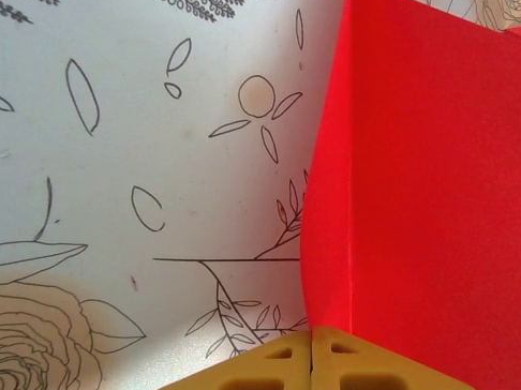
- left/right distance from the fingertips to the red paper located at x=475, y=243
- right 4.2 cm
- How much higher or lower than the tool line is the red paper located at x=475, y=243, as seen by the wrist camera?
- up 1.4 cm
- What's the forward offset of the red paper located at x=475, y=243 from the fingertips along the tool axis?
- 2.3 cm
